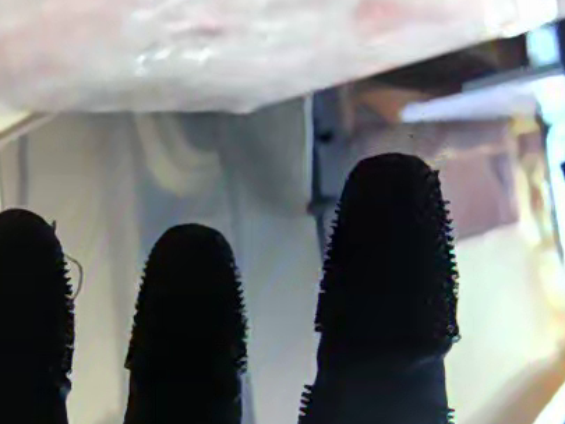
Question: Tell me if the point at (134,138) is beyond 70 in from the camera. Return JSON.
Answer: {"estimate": false}

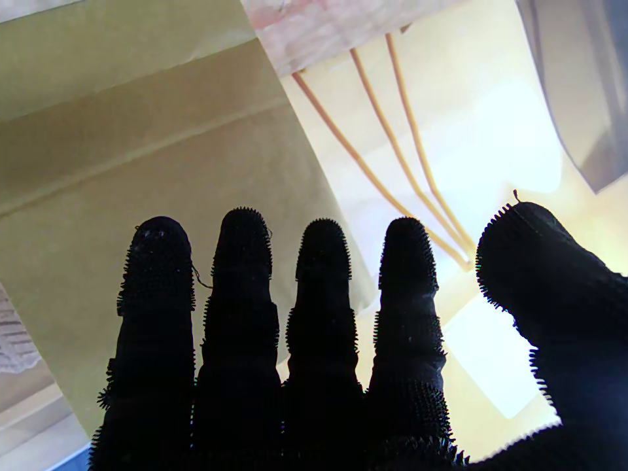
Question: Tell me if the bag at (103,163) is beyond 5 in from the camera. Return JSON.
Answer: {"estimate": true}

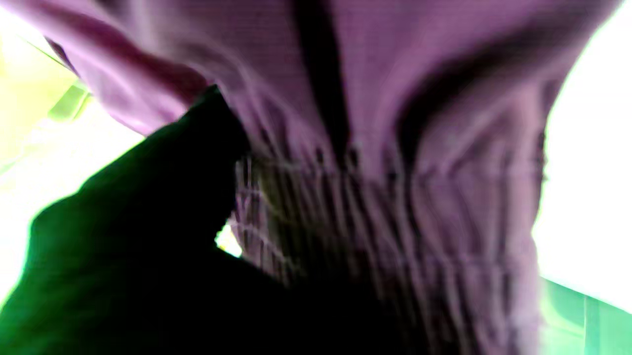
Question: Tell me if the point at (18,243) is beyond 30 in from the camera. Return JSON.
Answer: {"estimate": false}

